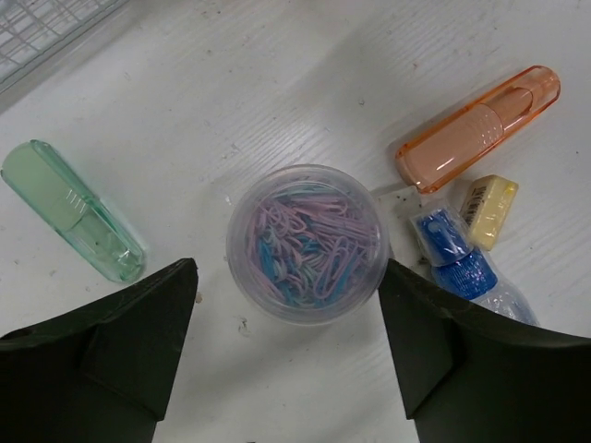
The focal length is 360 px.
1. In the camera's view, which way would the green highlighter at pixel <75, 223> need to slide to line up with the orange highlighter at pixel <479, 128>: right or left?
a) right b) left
a)
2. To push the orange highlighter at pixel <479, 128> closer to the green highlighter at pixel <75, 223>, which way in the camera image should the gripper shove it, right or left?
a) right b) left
b)
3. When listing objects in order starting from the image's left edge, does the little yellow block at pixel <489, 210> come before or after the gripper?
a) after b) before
a)
